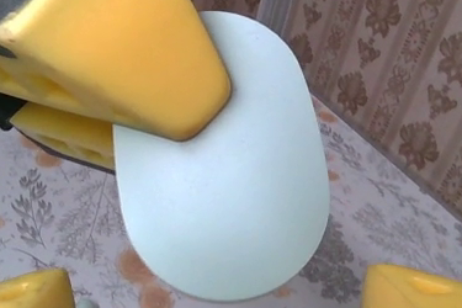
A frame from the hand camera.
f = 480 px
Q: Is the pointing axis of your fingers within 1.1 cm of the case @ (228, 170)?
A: Nope
